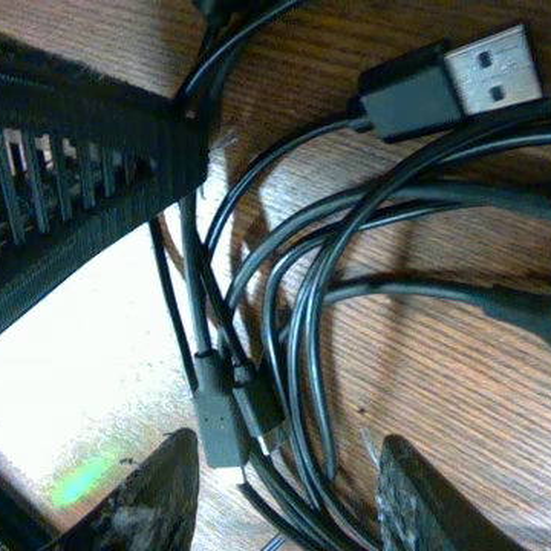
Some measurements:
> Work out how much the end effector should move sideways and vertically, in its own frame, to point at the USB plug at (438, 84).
Right by 2.5 cm; up by 6.5 cm.
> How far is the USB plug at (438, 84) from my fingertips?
Roughly 7.3 cm.
